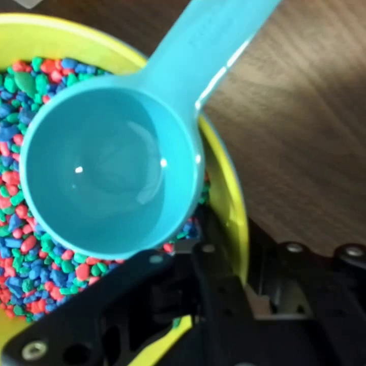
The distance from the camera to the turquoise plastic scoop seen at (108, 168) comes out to 0.15 m.
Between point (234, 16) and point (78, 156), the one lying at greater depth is point (78, 156).
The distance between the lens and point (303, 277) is 0.10 m.
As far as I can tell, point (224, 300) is 0.09 m from the camera.
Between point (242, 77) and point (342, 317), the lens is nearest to point (342, 317).
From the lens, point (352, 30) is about 0.23 m away.
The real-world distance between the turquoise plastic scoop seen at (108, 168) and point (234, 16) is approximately 0.07 m.
